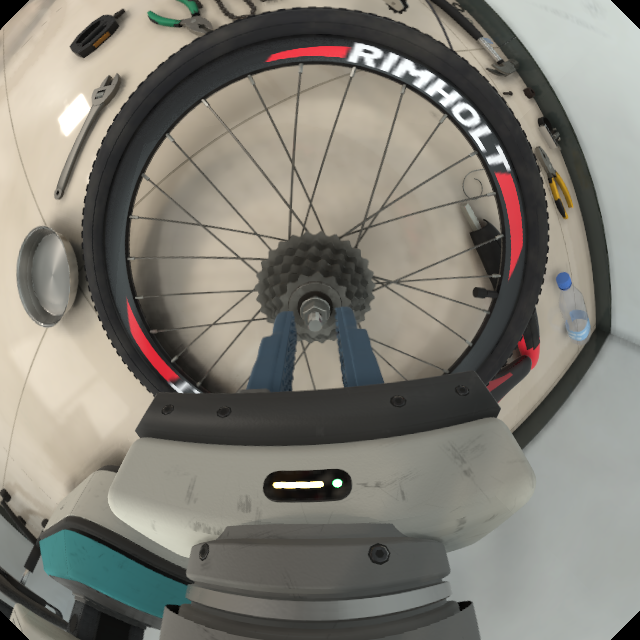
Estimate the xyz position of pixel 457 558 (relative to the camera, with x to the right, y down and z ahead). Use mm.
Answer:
(300, 520, 339)

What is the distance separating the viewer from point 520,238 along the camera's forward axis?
0.673 feet

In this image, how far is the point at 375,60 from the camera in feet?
0.45

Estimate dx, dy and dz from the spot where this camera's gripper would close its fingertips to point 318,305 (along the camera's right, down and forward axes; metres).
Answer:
(0.002, -0.012, 0.008)

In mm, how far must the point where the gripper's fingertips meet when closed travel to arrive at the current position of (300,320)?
29

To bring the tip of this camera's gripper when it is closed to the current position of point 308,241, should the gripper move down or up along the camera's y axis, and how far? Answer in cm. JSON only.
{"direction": "up", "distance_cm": 6.2}

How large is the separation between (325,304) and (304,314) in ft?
0.06

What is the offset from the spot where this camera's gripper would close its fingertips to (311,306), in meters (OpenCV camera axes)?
(-0.003, -0.011, 0.006)

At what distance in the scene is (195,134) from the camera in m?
0.25

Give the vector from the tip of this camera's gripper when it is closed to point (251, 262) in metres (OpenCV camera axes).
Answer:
(-0.081, -0.072, 0.142)

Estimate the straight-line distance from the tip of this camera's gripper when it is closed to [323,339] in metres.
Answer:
0.07

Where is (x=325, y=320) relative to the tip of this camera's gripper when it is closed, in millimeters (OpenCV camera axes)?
(6, -2, 9)

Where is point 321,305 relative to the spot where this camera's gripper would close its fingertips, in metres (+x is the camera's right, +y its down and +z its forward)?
(0.004, -0.012, 0.010)

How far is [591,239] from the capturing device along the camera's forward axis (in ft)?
1.23

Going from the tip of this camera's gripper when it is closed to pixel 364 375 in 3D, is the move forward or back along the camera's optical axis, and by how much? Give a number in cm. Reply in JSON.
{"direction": "back", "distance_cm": 6.5}

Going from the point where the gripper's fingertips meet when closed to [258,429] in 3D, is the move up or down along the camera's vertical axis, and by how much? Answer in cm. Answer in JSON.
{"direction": "down", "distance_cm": 2.7}

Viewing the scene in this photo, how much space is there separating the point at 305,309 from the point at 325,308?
1.3 centimetres

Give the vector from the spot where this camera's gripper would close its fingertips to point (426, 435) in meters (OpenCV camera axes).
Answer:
(0.029, 0.027, -0.107)

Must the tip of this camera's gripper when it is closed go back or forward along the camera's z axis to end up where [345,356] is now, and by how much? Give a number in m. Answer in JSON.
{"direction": "back", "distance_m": 0.051}
